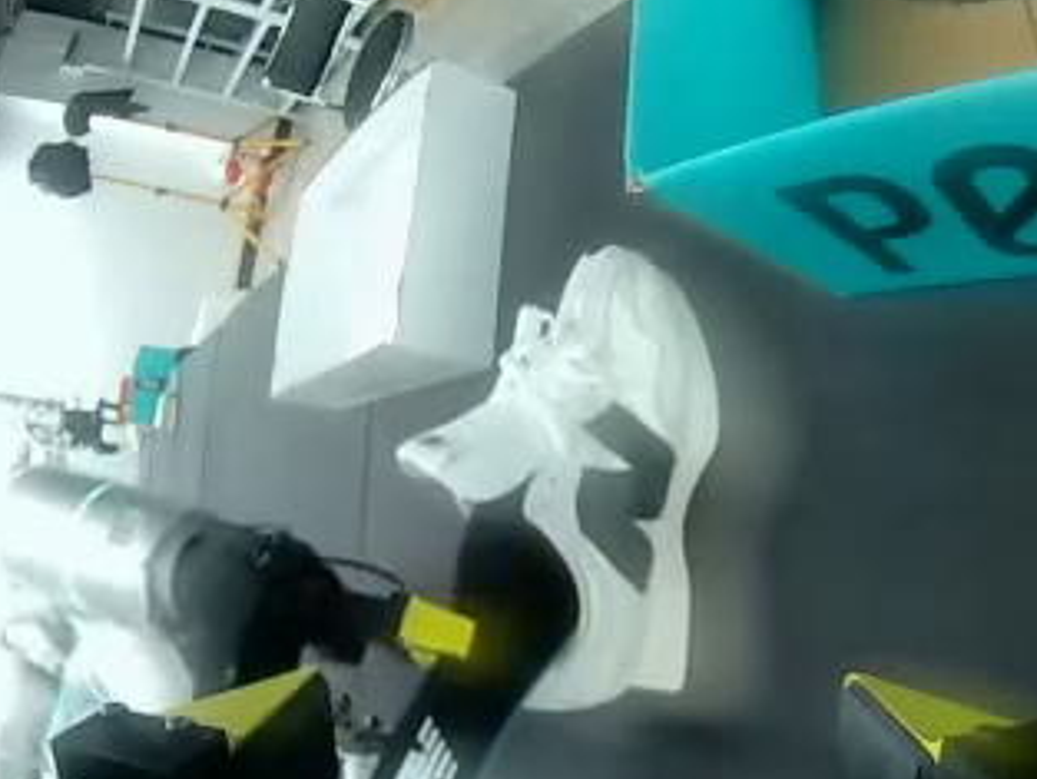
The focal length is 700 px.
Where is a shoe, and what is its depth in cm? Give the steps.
Location: (598, 416)
Opposite edges: (517, 331), (688, 657)
Size in the image = sqrt((688 - 517)**2 + (657 - 331)**2) = 368 px
Actual size ~ 22.6 cm
Distance from the camera = focal length * actual size / size in the image = 700 * 22.6 / 368 = 43.0 cm
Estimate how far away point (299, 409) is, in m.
1.044
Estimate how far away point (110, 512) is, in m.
0.376
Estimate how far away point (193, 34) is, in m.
3.418
